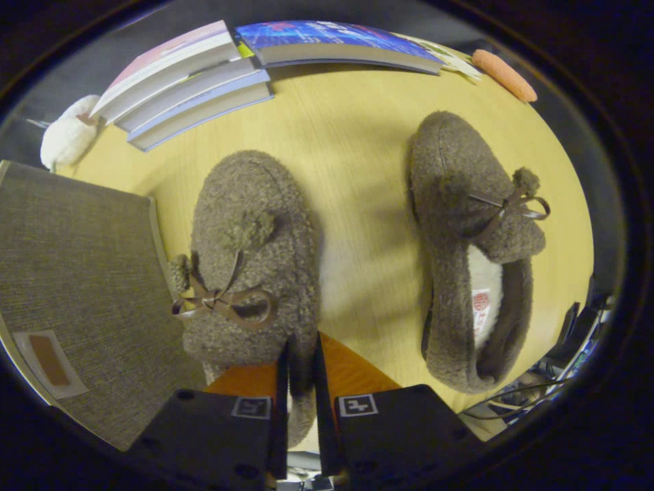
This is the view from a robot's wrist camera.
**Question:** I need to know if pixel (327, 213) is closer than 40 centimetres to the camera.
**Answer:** Yes

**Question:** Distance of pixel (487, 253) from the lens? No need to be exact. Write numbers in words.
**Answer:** Nine centimetres

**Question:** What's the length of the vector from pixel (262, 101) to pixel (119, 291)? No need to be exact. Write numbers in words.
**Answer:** Twenty-three centimetres

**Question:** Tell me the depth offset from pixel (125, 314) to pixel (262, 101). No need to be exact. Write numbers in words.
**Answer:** Nine centimetres

